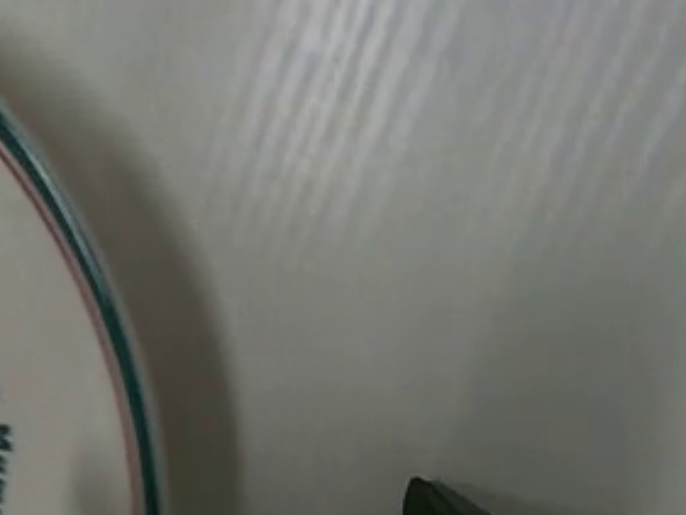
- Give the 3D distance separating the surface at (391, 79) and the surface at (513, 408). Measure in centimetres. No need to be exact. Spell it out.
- Five centimetres.
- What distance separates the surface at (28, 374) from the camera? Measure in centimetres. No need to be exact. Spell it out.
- Seventeen centimetres.
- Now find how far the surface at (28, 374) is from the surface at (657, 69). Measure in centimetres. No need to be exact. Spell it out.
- Eleven centimetres.
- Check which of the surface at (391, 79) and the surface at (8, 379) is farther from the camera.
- The surface at (8, 379).
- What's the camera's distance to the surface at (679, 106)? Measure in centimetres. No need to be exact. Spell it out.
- Fourteen centimetres.
